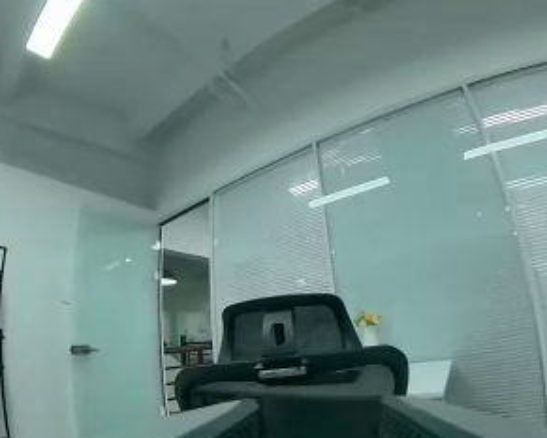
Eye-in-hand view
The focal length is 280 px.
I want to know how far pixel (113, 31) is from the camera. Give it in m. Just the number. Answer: 2.067
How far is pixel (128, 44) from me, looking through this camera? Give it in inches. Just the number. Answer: 87.4
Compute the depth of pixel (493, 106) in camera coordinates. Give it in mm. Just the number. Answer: 1349
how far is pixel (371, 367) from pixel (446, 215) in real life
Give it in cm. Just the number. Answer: 118.6
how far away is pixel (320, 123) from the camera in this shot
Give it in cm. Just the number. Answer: 207.5
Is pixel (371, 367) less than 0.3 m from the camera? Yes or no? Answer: no
